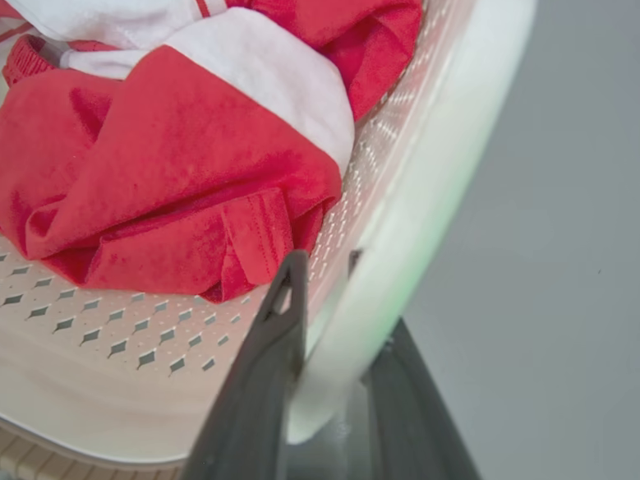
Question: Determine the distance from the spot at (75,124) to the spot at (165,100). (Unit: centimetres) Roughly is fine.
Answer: 5

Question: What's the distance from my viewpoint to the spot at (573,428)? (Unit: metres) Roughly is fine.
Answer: 0.41

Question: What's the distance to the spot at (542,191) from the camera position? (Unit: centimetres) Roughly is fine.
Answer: 39

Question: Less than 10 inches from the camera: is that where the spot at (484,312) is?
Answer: no

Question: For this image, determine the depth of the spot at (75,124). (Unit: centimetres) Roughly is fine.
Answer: 19

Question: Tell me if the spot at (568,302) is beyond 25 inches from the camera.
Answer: no

